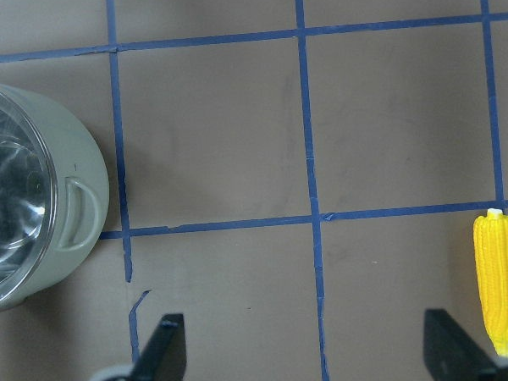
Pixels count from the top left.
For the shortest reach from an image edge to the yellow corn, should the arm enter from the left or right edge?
Right.

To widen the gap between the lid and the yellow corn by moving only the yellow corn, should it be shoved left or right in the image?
Right.

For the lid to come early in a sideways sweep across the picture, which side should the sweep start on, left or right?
Left.

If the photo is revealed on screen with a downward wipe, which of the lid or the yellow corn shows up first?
The lid.

